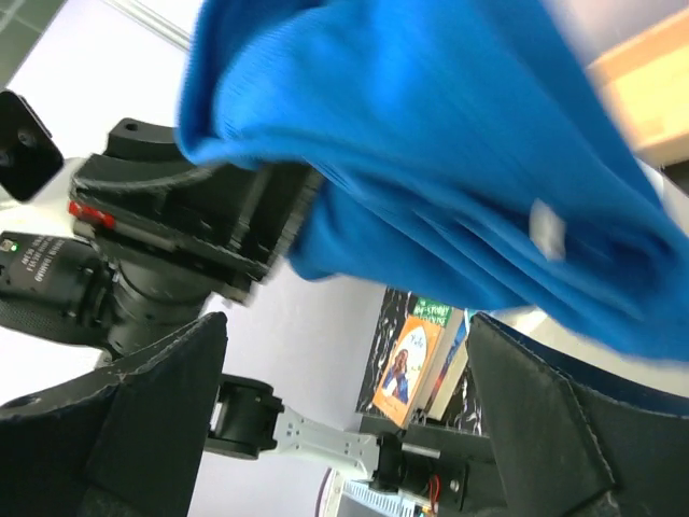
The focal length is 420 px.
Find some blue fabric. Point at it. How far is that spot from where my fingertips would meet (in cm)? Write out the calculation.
Where the fingertips would meet: at (343, 318), depth: about 14.9 cm
Blue fabric: at (444, 113), depth: about 12.3 cm
Ahead = object depth - fingertip depth = 12.3 - 14.9 = -2.6 cm
Right of the fingertips: about 3.0 cm
Down from the fingertips: about -6.3 cm
Distance = sqrt(ahead^2 + right^2 + down^2) = sqrt((-2.6)^2 + 3.0^2 + (-6.3)^2) = 7.4 cm
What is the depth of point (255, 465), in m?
0.885
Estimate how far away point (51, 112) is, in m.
0.840
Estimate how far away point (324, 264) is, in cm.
21.5
